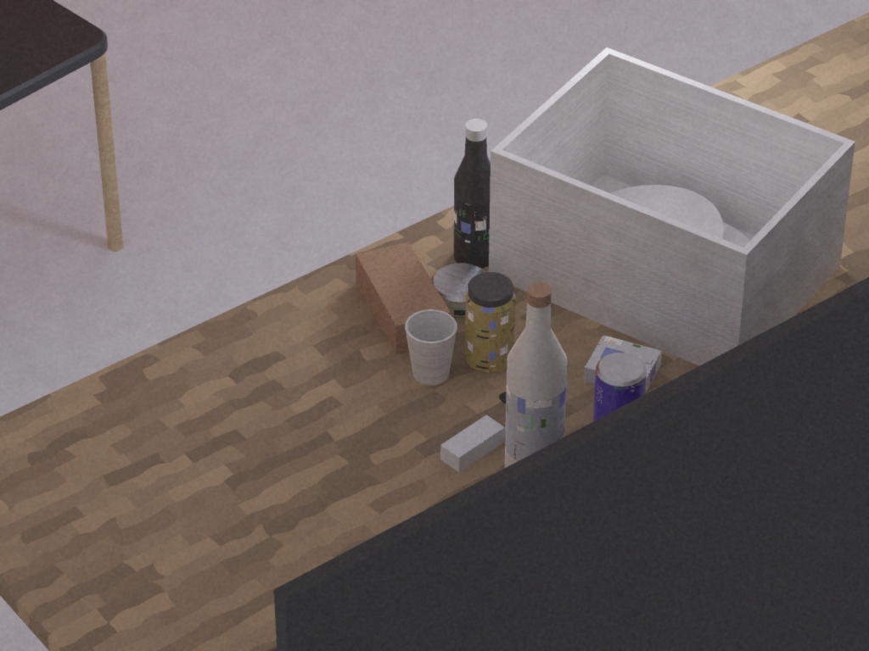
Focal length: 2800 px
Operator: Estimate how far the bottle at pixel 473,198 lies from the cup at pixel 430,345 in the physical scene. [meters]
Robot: 0.27 m
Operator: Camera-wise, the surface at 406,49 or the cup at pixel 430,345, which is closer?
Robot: the cup at pixel 430,345
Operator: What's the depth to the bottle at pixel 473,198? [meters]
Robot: 3.89 m
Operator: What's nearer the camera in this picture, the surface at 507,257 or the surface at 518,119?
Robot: the surface at 507,257
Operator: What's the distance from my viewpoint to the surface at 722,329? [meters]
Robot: 3.74 m
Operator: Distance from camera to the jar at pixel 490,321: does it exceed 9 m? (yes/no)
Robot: no
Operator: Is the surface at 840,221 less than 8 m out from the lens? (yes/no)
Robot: yes
